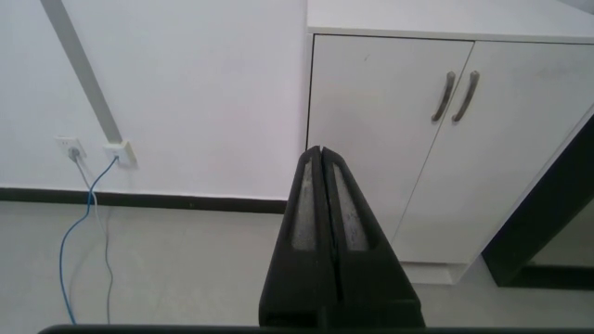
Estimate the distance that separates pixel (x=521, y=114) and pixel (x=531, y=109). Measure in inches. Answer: 0.7
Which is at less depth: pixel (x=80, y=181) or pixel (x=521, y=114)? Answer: pixel (x=521, y=114)
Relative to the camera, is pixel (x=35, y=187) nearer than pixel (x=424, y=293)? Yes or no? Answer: no
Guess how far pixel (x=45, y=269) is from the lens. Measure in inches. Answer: 39.8
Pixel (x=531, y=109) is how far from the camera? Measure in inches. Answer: 21.2
